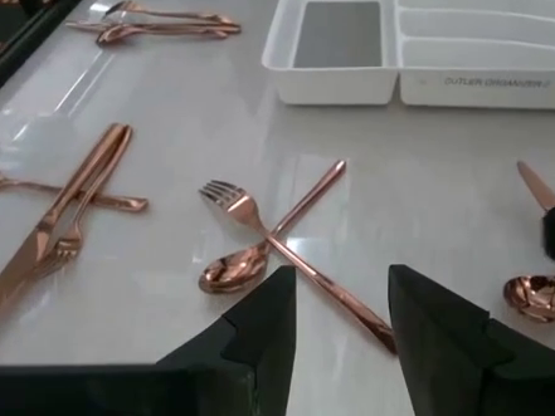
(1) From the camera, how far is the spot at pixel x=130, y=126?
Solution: 405 mm
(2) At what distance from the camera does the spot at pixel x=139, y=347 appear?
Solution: 267 mm
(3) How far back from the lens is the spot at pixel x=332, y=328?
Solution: 260 mm
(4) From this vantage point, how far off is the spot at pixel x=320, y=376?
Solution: 242 mm
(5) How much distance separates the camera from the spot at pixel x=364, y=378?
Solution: 238 mm
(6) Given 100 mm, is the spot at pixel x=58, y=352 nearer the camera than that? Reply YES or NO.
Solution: NO
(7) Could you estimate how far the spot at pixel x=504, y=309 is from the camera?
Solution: 254 mm
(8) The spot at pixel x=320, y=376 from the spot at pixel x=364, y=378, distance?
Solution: 26 mm
